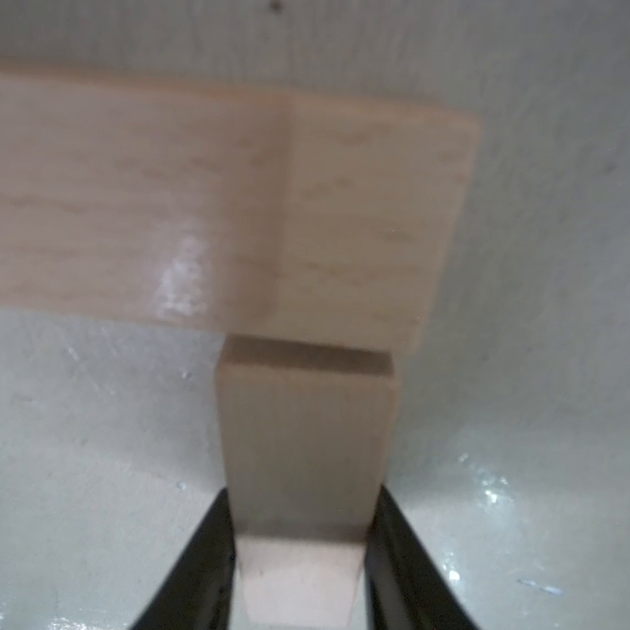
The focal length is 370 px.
Input: How far do I shift left or right to line up with the laid yellow plank at (222, 208) (millimeters)? Digits only. Count left as positive.
Output: 10
Input: Measure the gap from the fingertips to the pale wood block at (303, 542). I need it in millimeters. Digits only.
Output: 13
